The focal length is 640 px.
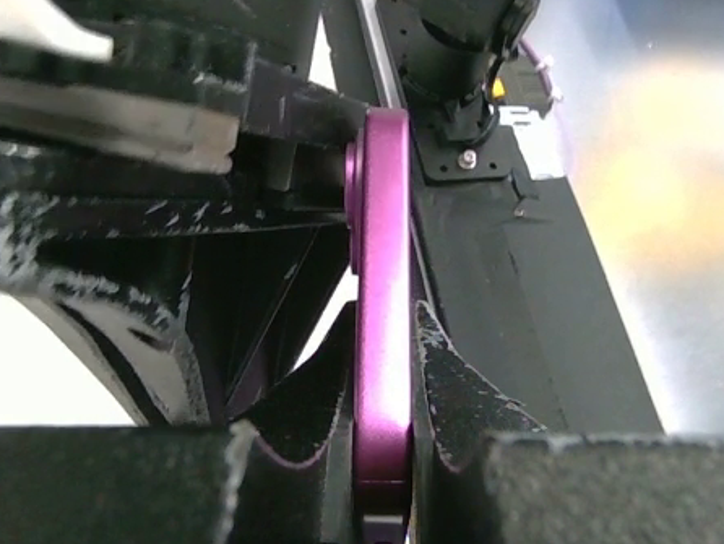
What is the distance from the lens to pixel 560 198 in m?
0.48

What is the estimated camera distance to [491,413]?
83mm

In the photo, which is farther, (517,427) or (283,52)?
(283,52)

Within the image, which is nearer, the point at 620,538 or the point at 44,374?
the point at 620,538

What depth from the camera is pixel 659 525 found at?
0.101 ft

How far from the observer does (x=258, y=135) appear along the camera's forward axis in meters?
0.11

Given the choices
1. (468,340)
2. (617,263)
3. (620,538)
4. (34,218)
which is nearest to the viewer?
(620,538)

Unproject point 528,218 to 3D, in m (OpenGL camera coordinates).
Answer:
(0.124, 0.040, -0.466)

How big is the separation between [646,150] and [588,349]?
0.675ft

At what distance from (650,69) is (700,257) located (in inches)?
7.95

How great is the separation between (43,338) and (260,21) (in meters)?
0.32

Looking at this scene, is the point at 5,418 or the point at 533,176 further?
the point at 533,176

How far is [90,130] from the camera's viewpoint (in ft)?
0.26

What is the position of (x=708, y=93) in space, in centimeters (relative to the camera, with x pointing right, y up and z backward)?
(32.8, 16.9, -57.6)

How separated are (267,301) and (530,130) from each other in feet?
1.36

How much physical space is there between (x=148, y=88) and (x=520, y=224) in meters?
0.41

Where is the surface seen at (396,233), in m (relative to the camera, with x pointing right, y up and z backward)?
(0.006, 0.006, -0.100)

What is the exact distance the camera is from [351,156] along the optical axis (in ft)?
0.38

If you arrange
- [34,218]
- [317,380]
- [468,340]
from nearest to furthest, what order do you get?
[34,218] → [317,380] → [468,340]

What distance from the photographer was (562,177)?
491mm

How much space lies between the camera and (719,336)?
1.489 feet

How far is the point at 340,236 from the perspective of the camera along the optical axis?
0.529ft

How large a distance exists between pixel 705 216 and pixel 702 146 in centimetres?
7.7
